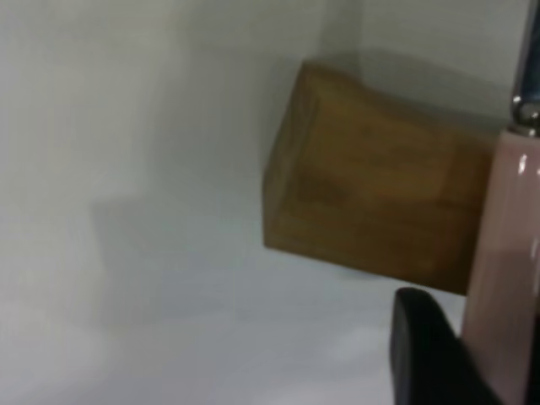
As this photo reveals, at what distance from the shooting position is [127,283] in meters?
0.154

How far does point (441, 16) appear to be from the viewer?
12.6cm

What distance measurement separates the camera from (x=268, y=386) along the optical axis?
176 mm

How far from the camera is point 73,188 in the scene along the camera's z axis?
139mm

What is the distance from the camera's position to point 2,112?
12.9 centimetres

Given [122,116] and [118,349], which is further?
[118,349]

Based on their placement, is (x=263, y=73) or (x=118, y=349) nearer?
(x=263, y=73)

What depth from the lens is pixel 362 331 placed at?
170 mm

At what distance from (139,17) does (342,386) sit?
132 mm

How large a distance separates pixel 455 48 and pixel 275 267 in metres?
0.078

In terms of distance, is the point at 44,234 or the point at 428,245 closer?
the point at 428,245

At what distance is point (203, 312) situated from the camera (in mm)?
160

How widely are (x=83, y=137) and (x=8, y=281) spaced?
52 millimetres

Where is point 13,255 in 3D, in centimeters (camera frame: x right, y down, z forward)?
(-7.4, 1.3, 14.8)

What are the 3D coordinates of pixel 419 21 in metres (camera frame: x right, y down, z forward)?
(0.035, -0.045, 0.126)

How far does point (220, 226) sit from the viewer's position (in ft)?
0.482
